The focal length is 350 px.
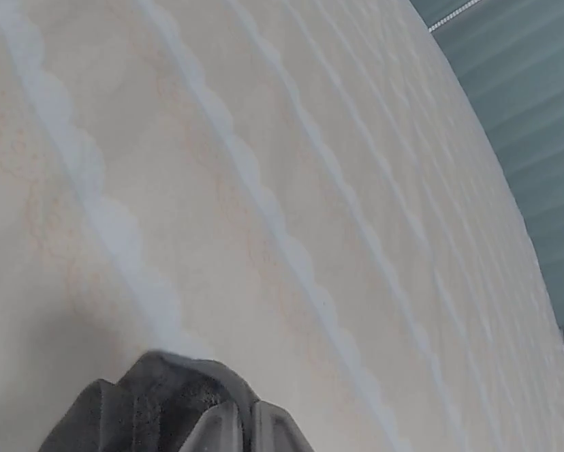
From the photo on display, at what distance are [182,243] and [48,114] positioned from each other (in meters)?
0.071

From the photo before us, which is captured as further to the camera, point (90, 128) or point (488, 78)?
point (488, 78)

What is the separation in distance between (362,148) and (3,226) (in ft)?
0.806

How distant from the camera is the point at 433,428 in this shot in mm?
228

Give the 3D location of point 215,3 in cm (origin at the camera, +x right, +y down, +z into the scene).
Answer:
(-4.1, -14.5, 20.4)

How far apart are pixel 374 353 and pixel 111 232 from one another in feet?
0.528

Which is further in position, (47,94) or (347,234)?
(347,234)

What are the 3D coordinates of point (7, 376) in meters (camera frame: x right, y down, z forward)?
(-0.076, 0.043, 0.077)

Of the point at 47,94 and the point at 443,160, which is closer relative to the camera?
the point at 47,94

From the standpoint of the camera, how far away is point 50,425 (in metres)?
0.081

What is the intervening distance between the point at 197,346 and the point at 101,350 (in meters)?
0.036

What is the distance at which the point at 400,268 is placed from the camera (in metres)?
0.257

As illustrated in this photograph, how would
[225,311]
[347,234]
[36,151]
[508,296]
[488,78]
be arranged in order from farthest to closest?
[488,78] → [508,296] → [347,234] → [225,311] → [36,151]

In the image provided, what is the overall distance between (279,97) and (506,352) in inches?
17.53

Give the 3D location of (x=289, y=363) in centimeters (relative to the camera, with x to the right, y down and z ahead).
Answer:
(0.4, 6.1, 15.3)

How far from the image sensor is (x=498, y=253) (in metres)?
0.531

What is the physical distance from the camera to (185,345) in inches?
4.77

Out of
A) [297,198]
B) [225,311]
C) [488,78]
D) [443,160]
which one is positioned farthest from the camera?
[488,78]

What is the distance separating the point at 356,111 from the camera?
293 millimetres

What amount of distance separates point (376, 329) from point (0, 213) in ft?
0.657

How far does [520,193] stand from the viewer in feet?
3.967

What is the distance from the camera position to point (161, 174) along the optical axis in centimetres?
13.6

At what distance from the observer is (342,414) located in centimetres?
16.7
